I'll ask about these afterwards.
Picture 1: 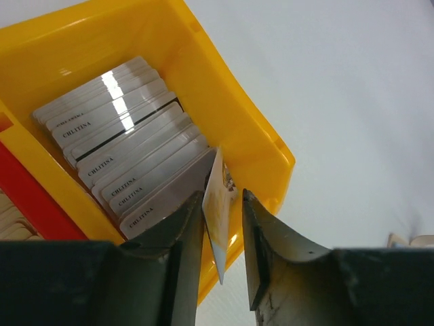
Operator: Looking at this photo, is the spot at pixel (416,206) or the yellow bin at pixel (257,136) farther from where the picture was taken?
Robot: The spot at pixel (416,206)
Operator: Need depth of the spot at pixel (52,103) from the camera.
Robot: 6.6in
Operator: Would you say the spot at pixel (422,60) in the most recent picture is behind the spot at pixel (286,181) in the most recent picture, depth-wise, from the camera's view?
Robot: Yes
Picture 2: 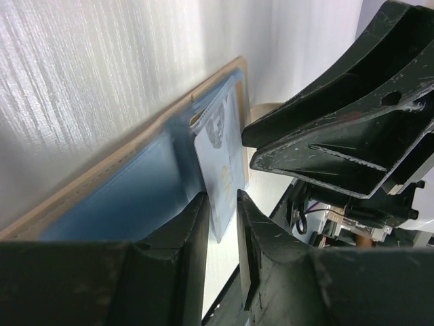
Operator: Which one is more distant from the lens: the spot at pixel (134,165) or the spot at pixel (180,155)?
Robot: The spot at pixel (180,155)
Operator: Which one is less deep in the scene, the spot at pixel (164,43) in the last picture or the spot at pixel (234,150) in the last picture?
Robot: The spot at pixel (164,43) in the last picture
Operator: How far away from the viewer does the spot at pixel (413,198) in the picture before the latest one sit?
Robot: 14.2in
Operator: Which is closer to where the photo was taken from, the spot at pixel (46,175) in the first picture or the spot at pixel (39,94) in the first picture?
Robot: The spot at pixel (46,175) in the first picture
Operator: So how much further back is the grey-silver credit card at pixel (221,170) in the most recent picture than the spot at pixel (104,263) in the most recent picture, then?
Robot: 4.7in
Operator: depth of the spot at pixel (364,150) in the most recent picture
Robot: 6.3in
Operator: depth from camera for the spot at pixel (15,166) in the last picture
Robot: 3.0in
